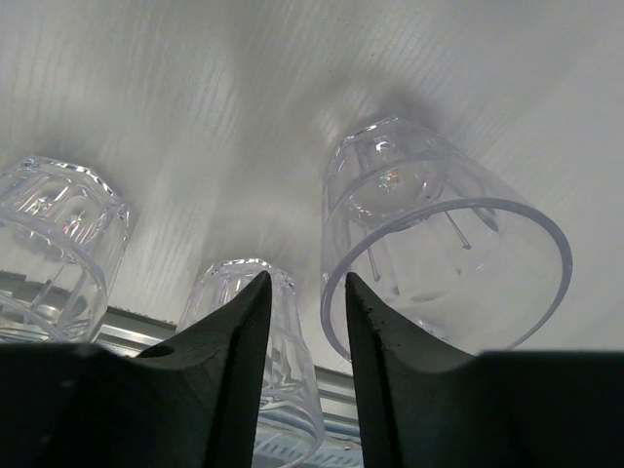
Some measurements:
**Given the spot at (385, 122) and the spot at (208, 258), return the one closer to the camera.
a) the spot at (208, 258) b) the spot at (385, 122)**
b

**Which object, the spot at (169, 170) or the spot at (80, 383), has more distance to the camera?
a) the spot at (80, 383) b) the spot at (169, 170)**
b

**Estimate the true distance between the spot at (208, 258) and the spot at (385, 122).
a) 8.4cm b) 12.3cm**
b

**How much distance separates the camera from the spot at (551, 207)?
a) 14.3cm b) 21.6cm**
b

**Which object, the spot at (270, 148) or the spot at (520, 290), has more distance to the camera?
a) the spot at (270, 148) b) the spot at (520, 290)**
b

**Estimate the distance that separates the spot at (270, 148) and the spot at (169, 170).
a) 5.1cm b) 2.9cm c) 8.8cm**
a

